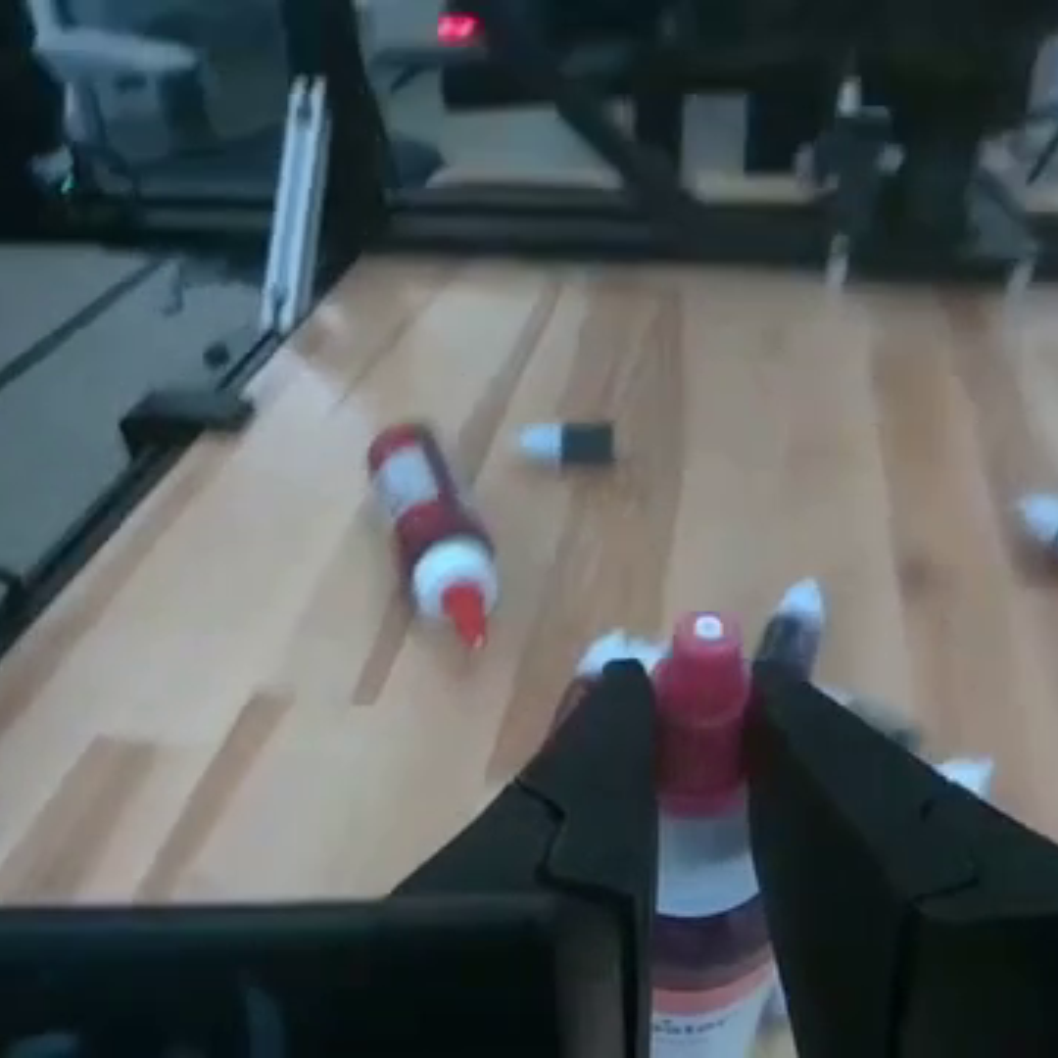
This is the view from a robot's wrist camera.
1. If the wrist rolled 180 degrees so the camera is upside down, would the small red-capped food coloring bottle at (442, 542) show up to the left or right of the red cap at (703, 686)?
Right.
2. To drag the small red-capped food coloring bottle at (442, 542) away from the red cap at (703, 686), should I pull it rightward in the picture?
No.
3. Would a camera move just long enough to touch the red cap at (703, 686) be too short to touch the small red-capped food coloring bottle at (442, 542)?
Yes.
